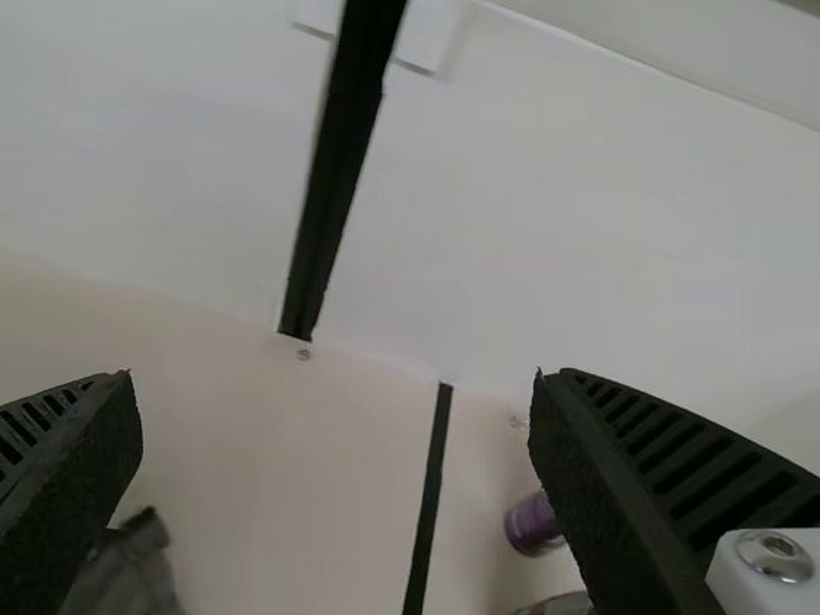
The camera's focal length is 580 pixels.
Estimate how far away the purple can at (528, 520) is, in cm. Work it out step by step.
True size ≈ 5.6 cm
Endpoints: (520, 502), (543, 554)
Size in pixels = √((543 − 520)² + (554 − 502)²) = 57 px
Distance = focal length × true size ÷ size in pixels = 580 × 5.6 ÷ 57 = 57.0 cm
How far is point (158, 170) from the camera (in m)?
0.498
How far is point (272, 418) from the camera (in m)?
0.602
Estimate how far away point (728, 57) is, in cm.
34.5
